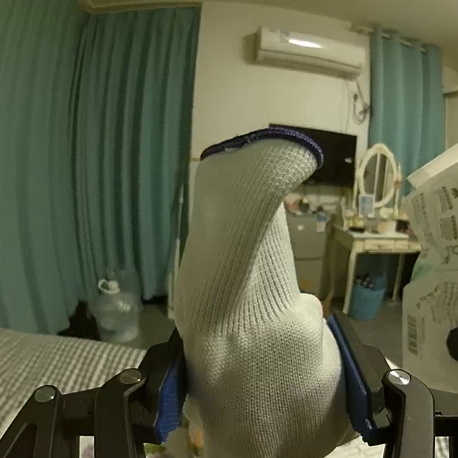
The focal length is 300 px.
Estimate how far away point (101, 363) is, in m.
0.57
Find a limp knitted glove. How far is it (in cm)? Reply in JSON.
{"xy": [250, 334], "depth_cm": 9.2}
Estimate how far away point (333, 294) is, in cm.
239.7
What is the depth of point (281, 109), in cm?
208.8
